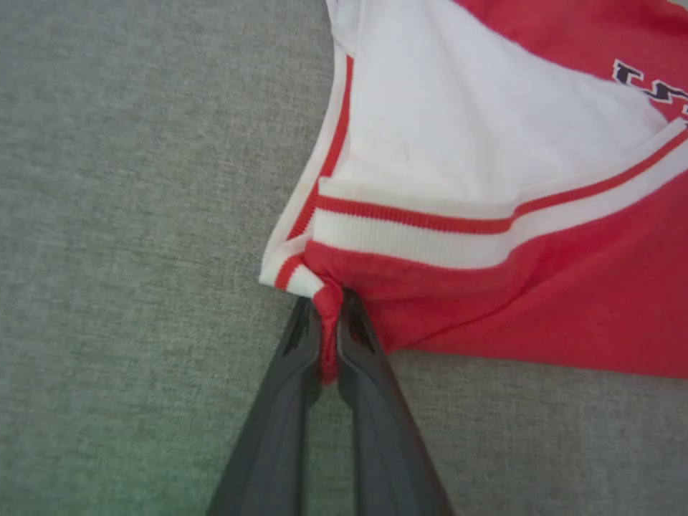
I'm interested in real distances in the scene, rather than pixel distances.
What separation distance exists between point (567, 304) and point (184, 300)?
11.6 cm

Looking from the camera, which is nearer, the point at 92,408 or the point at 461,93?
the point at 92,408

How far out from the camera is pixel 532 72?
127 millimetres

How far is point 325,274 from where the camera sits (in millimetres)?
95

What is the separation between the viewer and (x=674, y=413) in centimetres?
11.6

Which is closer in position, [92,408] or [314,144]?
[92,408]

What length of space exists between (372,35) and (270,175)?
60 mm

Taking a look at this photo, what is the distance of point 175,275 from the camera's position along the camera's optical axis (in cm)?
9.7

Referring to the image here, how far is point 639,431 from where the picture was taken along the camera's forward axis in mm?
113

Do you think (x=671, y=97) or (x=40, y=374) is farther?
(x=671, y=97)

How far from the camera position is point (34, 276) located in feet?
0.299

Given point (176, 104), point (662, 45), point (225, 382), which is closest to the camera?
point (225, 382)

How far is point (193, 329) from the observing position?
0.093 meters

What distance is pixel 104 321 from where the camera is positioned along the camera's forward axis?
9.1cm

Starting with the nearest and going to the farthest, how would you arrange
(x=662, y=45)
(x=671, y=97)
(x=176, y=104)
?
(x=176, y=104) → (x=671, y=97) → (x=662, y=45)

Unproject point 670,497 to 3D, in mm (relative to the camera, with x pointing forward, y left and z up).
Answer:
(109, -106, -78)

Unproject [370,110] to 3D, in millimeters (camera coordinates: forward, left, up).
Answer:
(111, -8, 47)

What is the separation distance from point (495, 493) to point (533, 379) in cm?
3.5

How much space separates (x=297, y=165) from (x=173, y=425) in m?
0.082

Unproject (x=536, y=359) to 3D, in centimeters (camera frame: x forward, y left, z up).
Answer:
(11.0, -6.0, -3.2)

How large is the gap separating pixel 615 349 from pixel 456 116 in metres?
0.094

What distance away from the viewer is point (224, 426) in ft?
0.288

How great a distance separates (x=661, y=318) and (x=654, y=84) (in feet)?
0.441
